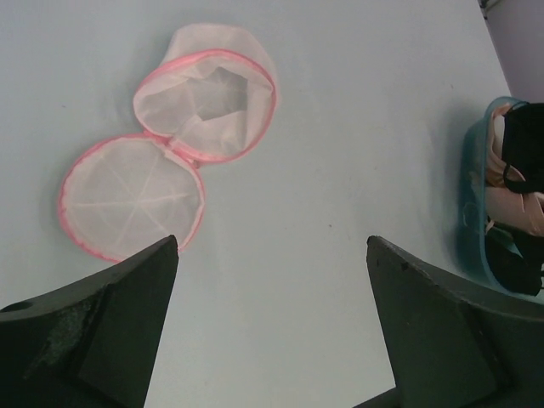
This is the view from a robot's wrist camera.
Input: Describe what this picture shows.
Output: An open white mesh bag with pink edging lies on a pale surface, with a teal bin of black and pink fabric items at the right and two dark gripper fingers at the bottom.
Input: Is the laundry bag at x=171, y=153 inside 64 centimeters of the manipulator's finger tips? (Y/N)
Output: Y
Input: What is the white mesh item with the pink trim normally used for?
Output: Protecting delicate clothes in the wash
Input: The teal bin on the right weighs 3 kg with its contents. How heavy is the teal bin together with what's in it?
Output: 3 kg
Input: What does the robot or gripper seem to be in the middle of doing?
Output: It seems to be getting ready to put clothes from the bin into the open mesh bag.
